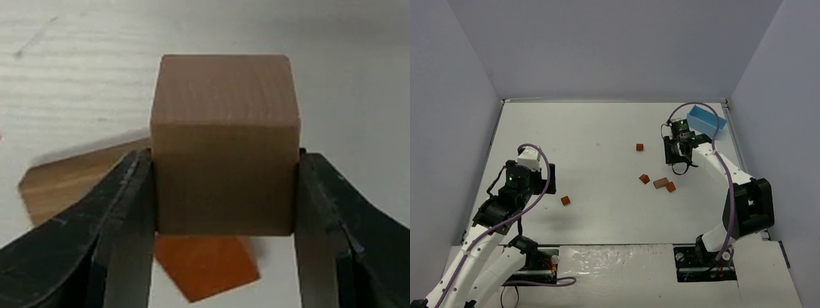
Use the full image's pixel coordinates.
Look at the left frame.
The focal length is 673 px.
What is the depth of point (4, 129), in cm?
24.1
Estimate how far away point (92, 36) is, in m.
0.231
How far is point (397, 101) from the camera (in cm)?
24.0
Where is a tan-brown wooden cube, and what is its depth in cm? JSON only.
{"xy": [225, 126], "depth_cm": 13.2}
